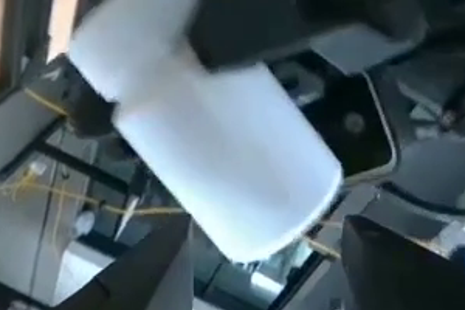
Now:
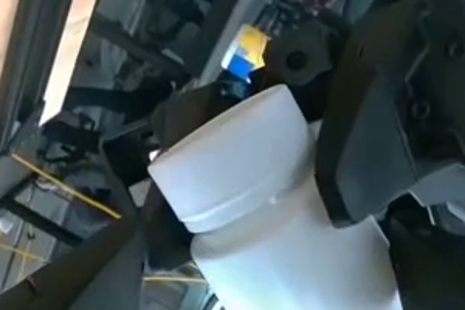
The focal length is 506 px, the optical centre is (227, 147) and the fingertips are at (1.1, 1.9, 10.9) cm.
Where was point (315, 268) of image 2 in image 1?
[211, 114]
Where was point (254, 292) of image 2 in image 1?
[164, 143]
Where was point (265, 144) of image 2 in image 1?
[152, 14]
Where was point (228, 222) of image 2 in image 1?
[132, 88]
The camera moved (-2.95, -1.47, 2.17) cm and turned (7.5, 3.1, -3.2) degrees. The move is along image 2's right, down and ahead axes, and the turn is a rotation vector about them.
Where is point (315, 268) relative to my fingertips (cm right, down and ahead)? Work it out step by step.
In image 1: (211, 114)
Lens distortion: small
With the camera's turn undone = (211, 114) rotated by (-7.5, -3.1, 3.2) degrees = (184, 179)
Shift in x = 184 - 315 = -131 px
Pixels from centre = 184 - 227 = -43 px
Depth = (focal length * move right - pixels from centre * move ahead) / shift = (506 * (-2.95) - (-43) * 2.17) / (-131) = (-1492.7 - (-93.31)) / (-131) = -1399.39 / (-131) = 10.7 cm
Right of the camera = (x - centre x) * depth / focal length = (315 - 227) * 10.7 / 506 = 1.9 cm
Down from the camera = (y - centre y) * depth / focal length = (268 - 147) * 10.7 / 506 = 2.6 cm
Offset = (right, down, depth) - fingertips = (1.9, 2.6, 10.7) - (1.1, 1.9, 10.9) = (0.8, 0.7, -0.2) cm
Between the fingers? yes
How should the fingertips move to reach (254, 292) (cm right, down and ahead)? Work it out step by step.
In image 1: (164, 143)
Lens distortion: small
With the camera's turn undone = (164, 143) rotated by (-7.5, -3.1, 3.2) degrees = (134, 205)
Shift in x = 134 - 254 = -120 px
Pixels from centre = 134 - 227 = -93 px
Depth = (focal length * move right - pixels from centre * move ahead) / shift = (506 * (-2.95) - (-93) * 2.17) / (-120) = (-1492.7 - (-201.81)) / (-120) = -1290.89 / (-120) = 10.8 cm
Right of the camera = (x - centre x) * depth / focal length = (254 - 227) * 10.8 / 506 = 0.6 cm
Down from the camera = (y - centre y) * depth / focal length = (292 - 147) * 10.8 / 506 = 3.1 cm
Offset = (right, down, depth) - fingertips = (0.6, 3.1, 10.8) - (1.1, 1.9, 10.9) = (-0.5, 1.2, -0.1) cm
Between the fingers? maybe
